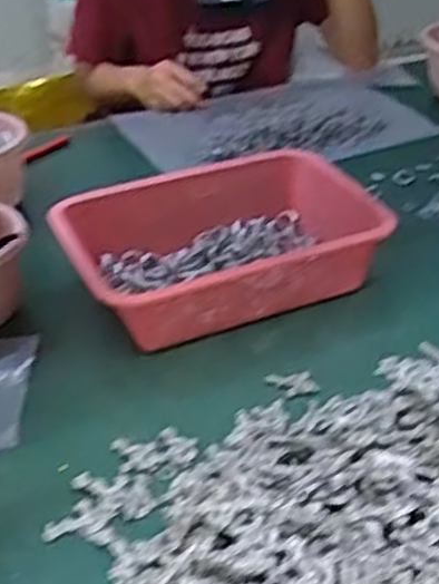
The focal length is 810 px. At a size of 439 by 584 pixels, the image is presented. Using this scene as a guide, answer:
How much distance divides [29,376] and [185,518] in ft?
0.871

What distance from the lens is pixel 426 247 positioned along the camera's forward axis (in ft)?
3.282

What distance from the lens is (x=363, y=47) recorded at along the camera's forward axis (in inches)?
53.25

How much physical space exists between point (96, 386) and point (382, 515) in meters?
0.355

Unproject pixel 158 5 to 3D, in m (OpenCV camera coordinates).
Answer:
(-0.093, -0.465, 1.492)

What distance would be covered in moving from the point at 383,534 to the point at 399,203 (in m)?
0.655

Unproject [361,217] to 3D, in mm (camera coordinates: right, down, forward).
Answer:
(145, -74, 840)

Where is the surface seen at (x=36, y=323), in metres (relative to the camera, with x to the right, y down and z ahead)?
(-0.183, 0.036, 0.859)

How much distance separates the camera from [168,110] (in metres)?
1.341

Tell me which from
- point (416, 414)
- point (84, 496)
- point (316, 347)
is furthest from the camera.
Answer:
point (316, 347)

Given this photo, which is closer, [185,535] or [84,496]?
[185,535]

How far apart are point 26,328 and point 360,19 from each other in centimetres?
76.6

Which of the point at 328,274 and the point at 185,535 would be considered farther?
the point at 328,274

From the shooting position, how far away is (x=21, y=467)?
2.179ft

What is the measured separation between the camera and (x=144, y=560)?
1.810ft

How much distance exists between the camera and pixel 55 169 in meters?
1.209

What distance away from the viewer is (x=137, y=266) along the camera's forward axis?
897mm

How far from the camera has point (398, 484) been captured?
0.501 meters

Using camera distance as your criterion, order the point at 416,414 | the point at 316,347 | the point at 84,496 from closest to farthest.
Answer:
the point at 416,414, the point at 84,496, the point at 316,347

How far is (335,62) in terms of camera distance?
1.488m

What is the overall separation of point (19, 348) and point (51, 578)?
0.279 metres

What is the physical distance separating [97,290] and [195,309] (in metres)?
0.094
